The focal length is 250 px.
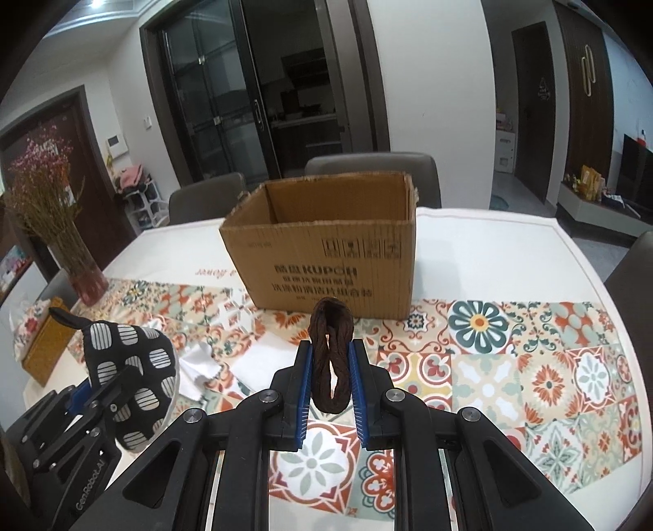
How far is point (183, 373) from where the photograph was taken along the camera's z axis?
287mm

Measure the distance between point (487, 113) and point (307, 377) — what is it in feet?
4.727

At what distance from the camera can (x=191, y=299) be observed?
43.6 cm

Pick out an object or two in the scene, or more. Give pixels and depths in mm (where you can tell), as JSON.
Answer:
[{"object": "open cardboard box", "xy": [326, 262], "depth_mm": 278}, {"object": "tabletop", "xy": [510, 253], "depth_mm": 383}, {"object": "brown braided cord", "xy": [330, 359]}]

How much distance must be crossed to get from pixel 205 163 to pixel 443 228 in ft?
5.915

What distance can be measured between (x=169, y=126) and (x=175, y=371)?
6.575 feet

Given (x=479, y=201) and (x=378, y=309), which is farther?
(x=479, y=201)

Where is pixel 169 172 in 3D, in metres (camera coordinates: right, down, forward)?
(-1.264, -0.858, 1.544)

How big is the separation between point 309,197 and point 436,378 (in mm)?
317

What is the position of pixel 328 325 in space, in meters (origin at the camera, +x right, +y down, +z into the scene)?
(-0.001, 0.022, 0.124)

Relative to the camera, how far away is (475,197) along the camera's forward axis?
122.6 cm

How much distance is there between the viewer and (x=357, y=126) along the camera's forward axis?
1315mm

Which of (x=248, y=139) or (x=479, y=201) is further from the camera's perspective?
(x=248, y=139)

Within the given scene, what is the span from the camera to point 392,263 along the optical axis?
0.257 m

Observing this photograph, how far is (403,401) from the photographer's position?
73 mm

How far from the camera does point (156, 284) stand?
1.654ft

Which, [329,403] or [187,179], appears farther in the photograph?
[187,179]

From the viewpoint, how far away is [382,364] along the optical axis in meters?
0.281
